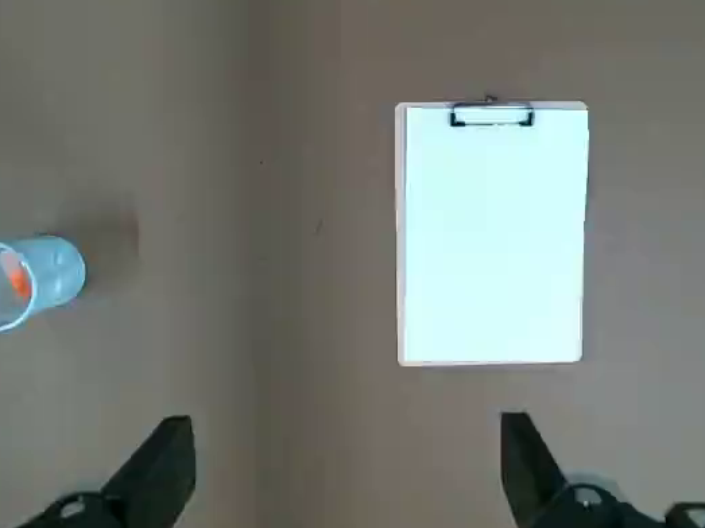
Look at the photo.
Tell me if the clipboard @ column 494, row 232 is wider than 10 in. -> no
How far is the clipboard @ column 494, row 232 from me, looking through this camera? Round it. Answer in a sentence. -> The clipboard @ column 494, row 232 has a depth from the camera of 24 in.
